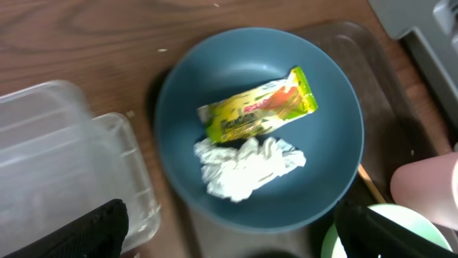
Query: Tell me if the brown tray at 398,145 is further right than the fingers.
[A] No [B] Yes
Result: [B] Yes
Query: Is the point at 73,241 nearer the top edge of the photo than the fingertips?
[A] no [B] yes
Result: [A] no
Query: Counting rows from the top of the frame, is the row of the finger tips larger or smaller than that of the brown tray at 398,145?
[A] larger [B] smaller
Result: [A] larger
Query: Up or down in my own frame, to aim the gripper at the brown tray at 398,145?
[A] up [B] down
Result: [B] down
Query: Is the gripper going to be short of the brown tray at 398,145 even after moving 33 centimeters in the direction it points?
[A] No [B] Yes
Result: [A] No
